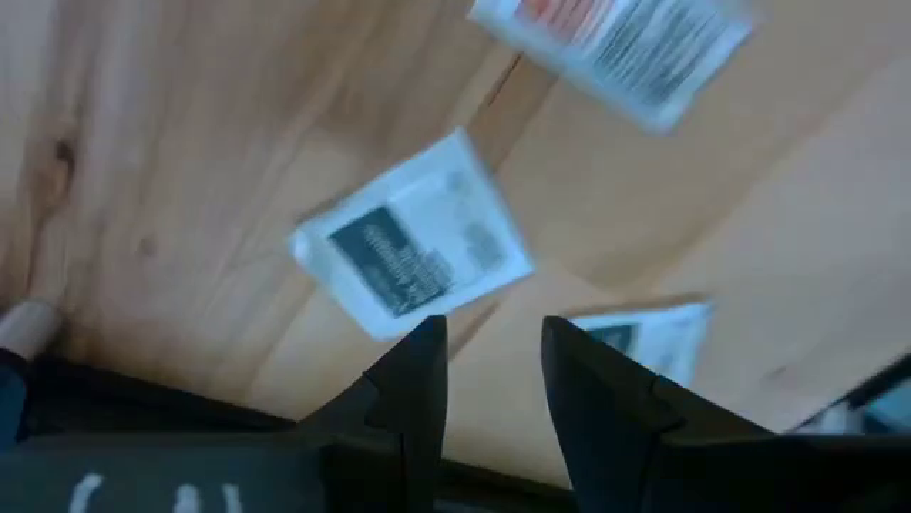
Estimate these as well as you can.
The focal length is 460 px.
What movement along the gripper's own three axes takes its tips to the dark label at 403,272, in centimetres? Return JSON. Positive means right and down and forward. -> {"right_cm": -2.7, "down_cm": -0.5, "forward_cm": 3.1}
